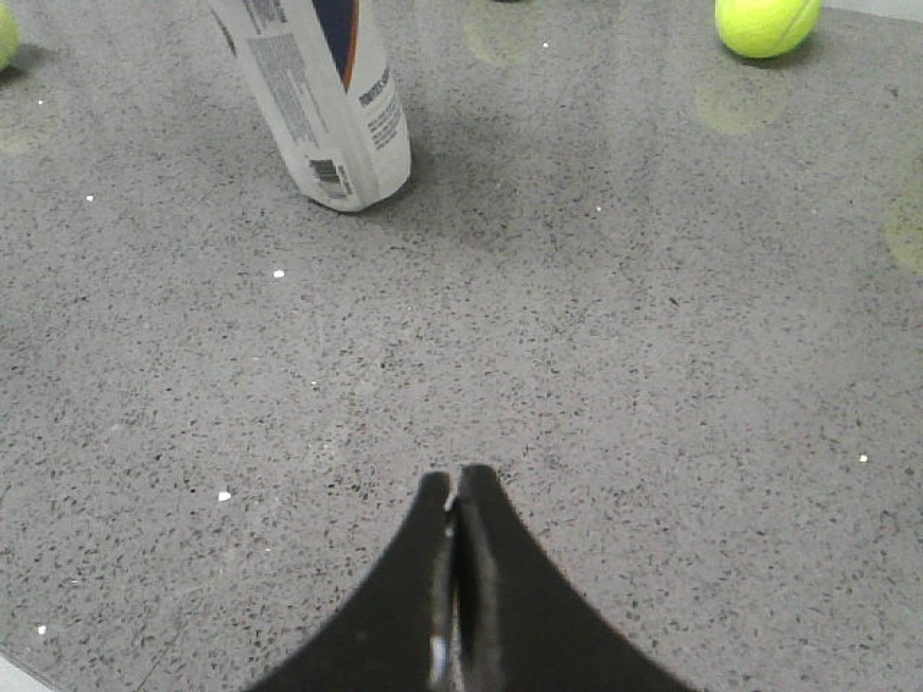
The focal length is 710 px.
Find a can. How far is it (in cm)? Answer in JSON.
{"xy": [325, 100], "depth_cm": 36.3}
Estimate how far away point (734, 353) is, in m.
0.344
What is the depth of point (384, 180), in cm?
40.8
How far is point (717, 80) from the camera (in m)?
0.504
